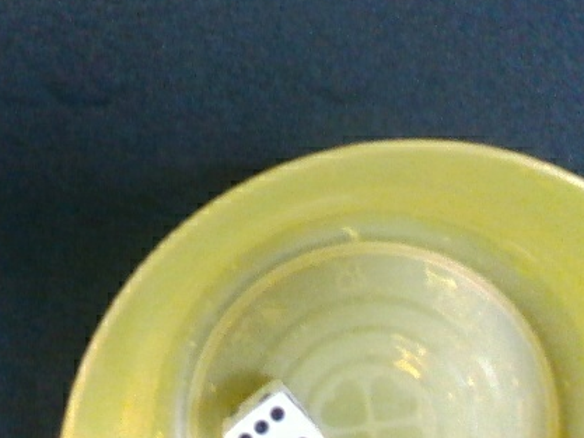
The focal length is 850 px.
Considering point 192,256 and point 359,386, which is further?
point 359,386

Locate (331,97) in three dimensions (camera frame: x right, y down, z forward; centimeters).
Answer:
(0.9, -2.7, 19.3)

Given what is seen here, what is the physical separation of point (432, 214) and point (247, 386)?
56mm

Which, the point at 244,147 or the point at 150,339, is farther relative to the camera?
the point at 244,147

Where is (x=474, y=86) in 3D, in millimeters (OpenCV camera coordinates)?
(40, -30, 194)

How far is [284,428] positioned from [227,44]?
0.085 m

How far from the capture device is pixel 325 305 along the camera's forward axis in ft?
0.630

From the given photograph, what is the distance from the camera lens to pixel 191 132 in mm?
191

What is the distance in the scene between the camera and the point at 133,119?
0.624 ft

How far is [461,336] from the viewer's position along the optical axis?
7.63 inches

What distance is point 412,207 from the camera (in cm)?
18.2

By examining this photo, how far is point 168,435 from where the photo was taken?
187mm

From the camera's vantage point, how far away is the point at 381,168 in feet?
0.512

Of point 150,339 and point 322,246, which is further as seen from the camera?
point 322,246

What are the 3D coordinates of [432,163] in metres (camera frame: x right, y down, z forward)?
(0.025, -0.010, 0.153)

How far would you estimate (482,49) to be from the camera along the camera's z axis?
194mm

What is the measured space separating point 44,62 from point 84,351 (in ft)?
0.217

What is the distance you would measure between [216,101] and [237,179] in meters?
0.018

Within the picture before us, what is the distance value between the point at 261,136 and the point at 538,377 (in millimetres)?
82

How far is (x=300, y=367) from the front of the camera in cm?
19.2

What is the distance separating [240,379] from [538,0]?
10.7cm
